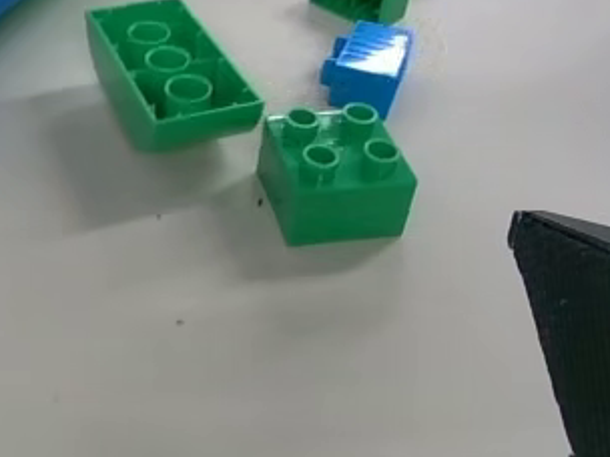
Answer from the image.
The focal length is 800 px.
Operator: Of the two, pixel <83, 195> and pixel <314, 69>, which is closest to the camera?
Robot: pixel <83, 195>
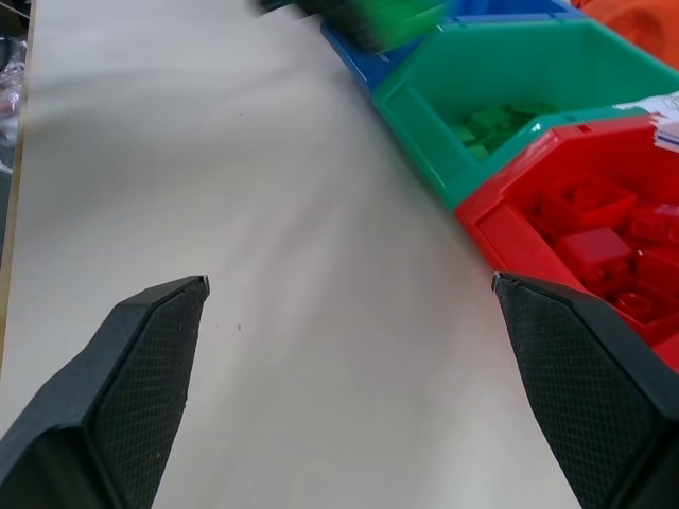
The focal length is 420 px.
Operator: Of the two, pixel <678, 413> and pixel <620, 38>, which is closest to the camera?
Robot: pixel <678, 413>
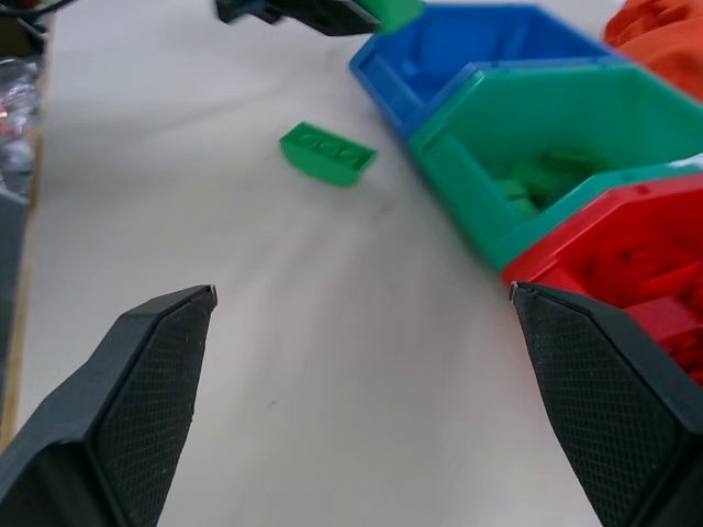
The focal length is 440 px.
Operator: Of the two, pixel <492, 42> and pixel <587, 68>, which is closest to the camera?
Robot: pixel <587, 68>
